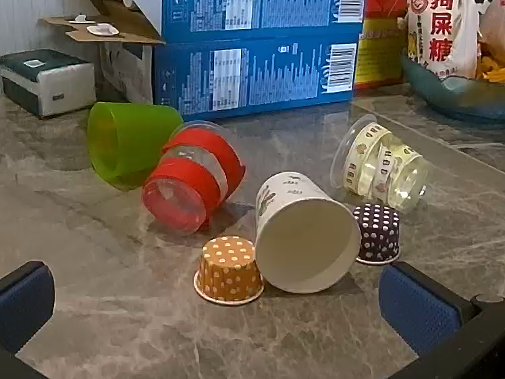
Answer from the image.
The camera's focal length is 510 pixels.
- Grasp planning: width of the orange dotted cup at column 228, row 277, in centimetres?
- Probably around 4.1 cm.
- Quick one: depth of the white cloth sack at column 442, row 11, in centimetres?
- That's 61.0 cm.
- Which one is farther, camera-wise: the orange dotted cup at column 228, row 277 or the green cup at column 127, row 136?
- The green cup is more distant.
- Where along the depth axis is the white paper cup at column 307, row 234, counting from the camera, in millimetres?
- I'd estimate 321 mm.
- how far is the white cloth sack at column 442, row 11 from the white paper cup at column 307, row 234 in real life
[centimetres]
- I'd say 44.9 cm.
